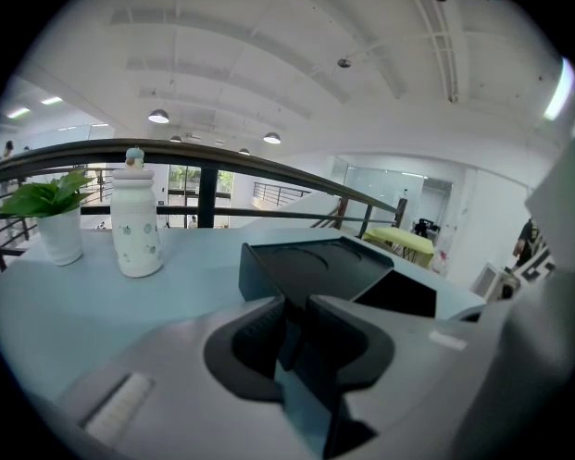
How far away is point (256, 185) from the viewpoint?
6756 mm

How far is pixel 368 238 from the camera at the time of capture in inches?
51.74

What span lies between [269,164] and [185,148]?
13.01 inches

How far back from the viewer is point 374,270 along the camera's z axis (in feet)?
0.593

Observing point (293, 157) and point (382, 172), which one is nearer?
point (382, 172)

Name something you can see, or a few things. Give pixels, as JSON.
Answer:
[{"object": "box", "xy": [313, 259]}]

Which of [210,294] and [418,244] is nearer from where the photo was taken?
[210,294]

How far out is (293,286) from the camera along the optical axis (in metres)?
0.133

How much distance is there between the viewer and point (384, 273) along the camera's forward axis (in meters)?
0.176

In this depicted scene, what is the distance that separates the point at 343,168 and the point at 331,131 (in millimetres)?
1675

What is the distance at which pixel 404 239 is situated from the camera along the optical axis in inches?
44.38

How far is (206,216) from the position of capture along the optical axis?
0.515 meters

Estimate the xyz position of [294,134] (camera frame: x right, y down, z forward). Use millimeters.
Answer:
(252, -3566, 4608)

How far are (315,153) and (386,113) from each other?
7.835ft

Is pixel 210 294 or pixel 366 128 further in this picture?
pixel 366 128

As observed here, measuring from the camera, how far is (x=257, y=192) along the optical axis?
668.7 centimetres

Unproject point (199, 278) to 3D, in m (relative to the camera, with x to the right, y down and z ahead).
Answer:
(-0.153, 0.084, 0.215)

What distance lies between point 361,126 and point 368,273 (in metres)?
4.121
